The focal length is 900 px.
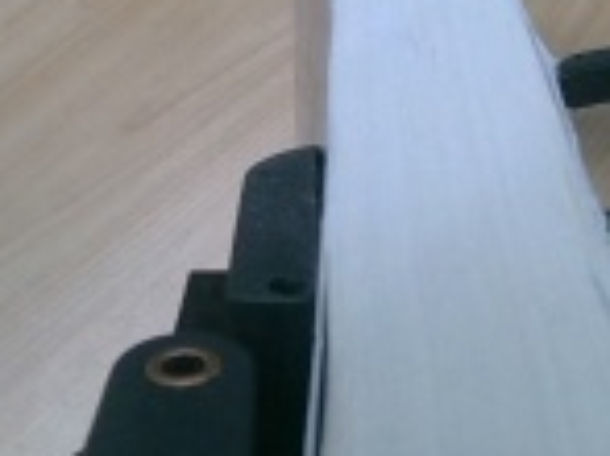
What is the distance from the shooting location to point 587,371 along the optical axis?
7.2 centimetres

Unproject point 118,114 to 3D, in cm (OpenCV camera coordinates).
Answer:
(-7.4, -4.5, 35.4)

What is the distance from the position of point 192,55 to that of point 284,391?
30.8cm

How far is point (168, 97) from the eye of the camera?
363 millimetres

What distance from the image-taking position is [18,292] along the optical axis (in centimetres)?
31.6

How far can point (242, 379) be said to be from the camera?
0.07m

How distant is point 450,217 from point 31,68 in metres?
0.30

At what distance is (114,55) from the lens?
36.5cm

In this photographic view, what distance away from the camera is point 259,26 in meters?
0.39

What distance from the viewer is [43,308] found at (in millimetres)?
316

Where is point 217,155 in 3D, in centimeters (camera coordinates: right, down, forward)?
(-3.4, -2.9, 35.6)

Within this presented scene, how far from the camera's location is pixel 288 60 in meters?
0.38

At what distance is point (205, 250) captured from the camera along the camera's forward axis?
338 millimetres

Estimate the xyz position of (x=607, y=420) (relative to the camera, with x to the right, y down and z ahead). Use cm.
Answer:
(2.3, 1.4, 6.9)
